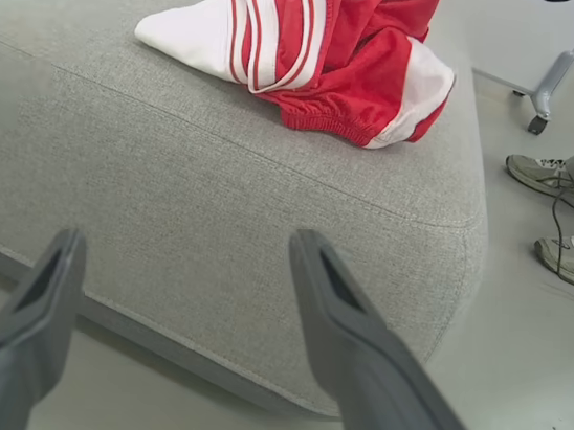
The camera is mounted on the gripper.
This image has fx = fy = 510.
* **point (390,14) depth value (m):** 0.44
* **distance camera to the clothing at (332,36) (m):** 0.42
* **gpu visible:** no
